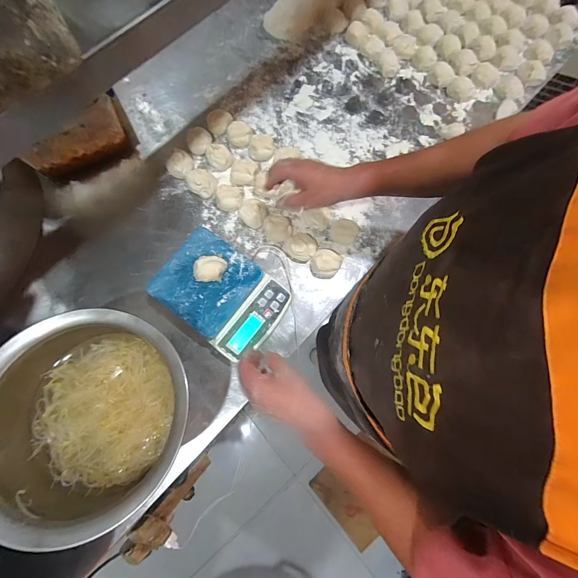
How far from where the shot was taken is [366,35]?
674 mm

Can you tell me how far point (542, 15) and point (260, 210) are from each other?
759 millimetres

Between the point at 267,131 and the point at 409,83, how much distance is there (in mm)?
342

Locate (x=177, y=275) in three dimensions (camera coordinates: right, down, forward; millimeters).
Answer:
(-192, -24, 512)

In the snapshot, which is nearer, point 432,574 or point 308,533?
point 432,574

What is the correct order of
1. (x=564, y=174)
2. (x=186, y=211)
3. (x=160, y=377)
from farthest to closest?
(x=186, y=211)
(x=160, y=377)
(x=564, y=174)

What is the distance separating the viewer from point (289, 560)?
1.068m

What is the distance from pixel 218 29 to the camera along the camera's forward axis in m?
0.672

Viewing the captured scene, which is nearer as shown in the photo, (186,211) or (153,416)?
(153,416)

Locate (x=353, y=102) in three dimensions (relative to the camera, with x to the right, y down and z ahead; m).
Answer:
(0.144, -0.420, 0.666)

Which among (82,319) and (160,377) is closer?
(82,319)

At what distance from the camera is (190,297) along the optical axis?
50.1 centimetres

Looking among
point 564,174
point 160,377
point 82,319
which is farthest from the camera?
point 160,377

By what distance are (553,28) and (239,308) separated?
0.895 metres

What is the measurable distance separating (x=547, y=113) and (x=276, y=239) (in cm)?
40.4

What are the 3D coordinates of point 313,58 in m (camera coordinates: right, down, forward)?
(0.058, -0.537, 0.691)

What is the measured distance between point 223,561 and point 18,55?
1.398 m

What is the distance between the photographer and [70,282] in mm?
541

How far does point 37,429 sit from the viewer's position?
16.77 inches

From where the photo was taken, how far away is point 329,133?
0.645 metres

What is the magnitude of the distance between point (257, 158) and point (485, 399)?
1.929ft

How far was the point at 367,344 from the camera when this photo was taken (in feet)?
1.121

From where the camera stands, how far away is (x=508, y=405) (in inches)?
6.90
